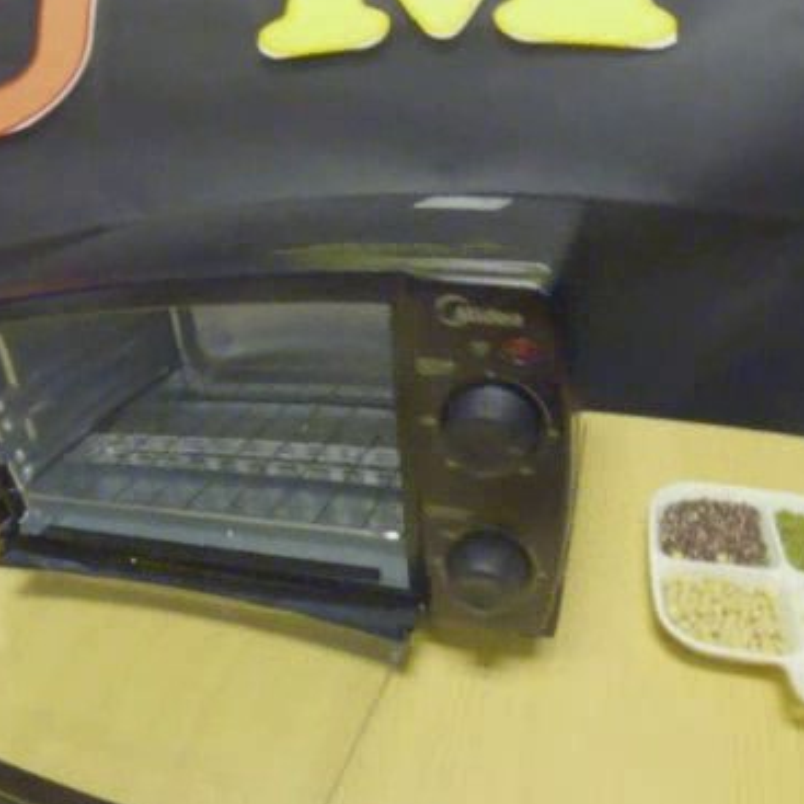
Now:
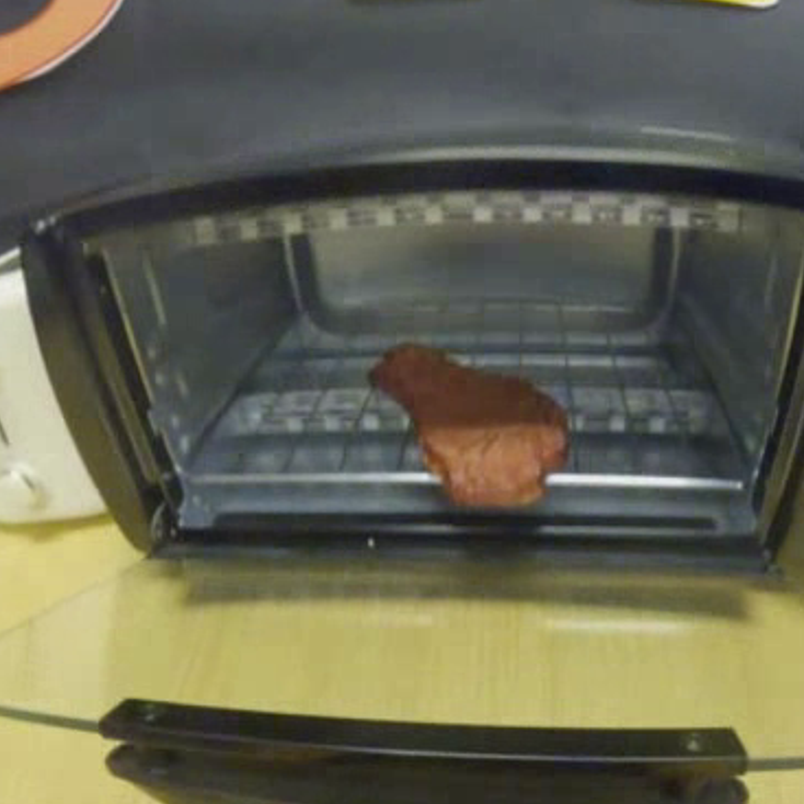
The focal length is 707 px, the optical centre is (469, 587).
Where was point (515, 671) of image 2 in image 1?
[190, 673]
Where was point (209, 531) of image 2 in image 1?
[40, 539]
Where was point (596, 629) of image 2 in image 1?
[268, 651]
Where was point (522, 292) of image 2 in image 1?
[361, 349]
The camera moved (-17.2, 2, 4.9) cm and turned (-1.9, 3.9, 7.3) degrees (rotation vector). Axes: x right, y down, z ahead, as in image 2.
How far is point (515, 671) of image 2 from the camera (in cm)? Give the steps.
Match in image 1: (190, 673)
Lens distortion: too large to triangulate
Depth ≈ 27.4 cm
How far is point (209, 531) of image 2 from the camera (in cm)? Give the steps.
Match in image 1: (40, 539)
Lens distortion: too large to triangulate
Depth ≈ 29.5 cm
